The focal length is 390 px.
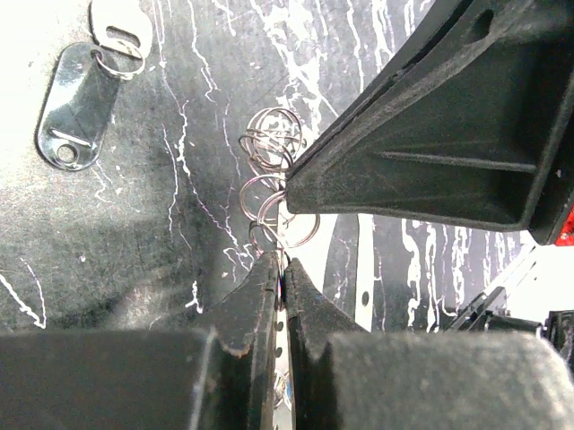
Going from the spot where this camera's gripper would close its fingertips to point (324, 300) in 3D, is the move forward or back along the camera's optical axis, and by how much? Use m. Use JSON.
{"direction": "back", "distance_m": 0.051}

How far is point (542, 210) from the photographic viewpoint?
0.388 feet

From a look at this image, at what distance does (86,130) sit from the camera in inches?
5.67

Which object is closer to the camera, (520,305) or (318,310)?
(318,310)

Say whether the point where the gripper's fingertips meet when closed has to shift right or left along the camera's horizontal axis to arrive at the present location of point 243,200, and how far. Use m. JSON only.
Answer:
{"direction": "left", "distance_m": 0.020}

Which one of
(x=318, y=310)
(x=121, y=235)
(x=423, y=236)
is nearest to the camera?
(x=318, y=310)

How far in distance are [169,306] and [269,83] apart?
5.09 inches

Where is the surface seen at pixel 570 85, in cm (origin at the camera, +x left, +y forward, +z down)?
(-7.2, 9.8, -3.3)

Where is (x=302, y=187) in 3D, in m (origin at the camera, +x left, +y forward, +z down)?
(-0.006, 0.137, -0.010)

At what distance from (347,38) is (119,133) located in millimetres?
183

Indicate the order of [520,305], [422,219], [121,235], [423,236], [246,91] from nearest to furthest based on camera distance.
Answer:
[422,219] < [121,235] < [246,91] < [423,236] < [520,305]

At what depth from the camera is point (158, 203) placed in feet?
0.549

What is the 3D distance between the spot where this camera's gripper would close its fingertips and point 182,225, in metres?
0.054

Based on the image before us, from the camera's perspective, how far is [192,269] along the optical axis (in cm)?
18.0

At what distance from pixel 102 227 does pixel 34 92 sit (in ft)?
0.173

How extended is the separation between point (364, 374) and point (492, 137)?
11.6cm

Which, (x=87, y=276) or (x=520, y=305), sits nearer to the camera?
(x=87, y=276)

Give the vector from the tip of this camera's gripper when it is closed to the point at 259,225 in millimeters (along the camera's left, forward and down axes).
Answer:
(12, 54, -14)

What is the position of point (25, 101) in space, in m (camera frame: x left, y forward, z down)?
(0.090, 0.132, -0.039)

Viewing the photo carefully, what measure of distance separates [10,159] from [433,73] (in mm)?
136

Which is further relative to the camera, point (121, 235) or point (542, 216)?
point (121, 235)

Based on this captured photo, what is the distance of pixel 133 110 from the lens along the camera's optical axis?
6.28 inches

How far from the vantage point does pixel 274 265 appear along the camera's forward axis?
0.131m

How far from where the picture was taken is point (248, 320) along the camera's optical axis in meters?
0.084

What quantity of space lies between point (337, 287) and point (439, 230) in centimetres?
17.1

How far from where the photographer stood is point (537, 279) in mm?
676

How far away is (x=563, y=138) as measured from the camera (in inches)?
4.21
